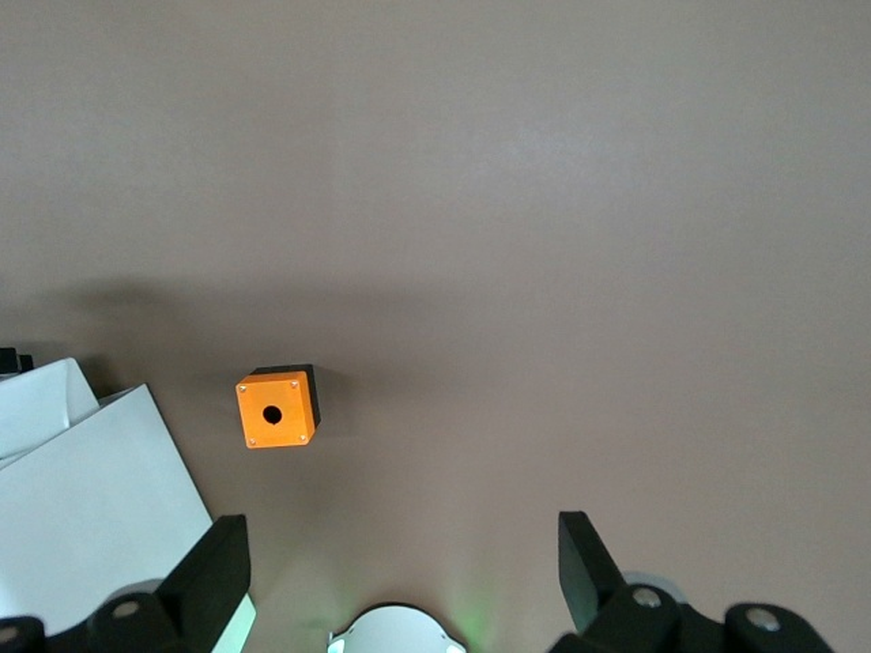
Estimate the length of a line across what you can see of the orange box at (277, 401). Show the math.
Physical span ~ 9.0 cm
Endpoints: (274, 368), (281, 445)
Span in pixels = sqrt((281 - 274)**2 + (445 - 368)**2) = 77 px
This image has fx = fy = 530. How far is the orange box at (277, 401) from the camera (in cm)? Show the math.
Depth = focal length * physical span / span in pixels = 530 * 9.0 / 77 = 61.9 cm
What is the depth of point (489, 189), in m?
0.588
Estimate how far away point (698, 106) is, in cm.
56.2
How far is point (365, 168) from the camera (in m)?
0.586
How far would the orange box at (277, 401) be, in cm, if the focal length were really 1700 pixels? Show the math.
Depth = focal length * physical span / span in pixels = 1700 * 9.0 / 77 = 198.7 cm
